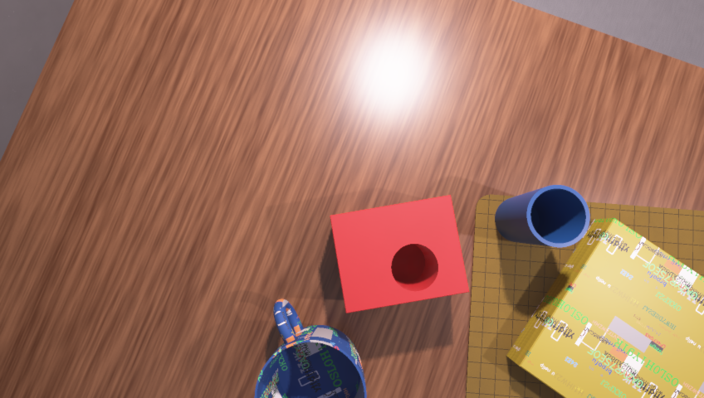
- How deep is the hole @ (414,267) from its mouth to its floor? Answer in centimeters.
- 6 cm.
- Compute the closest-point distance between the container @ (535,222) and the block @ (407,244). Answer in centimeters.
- 5 cm.
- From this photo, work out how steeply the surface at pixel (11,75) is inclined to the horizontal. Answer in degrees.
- 90 deg.
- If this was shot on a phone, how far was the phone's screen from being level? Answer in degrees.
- 5 deg.
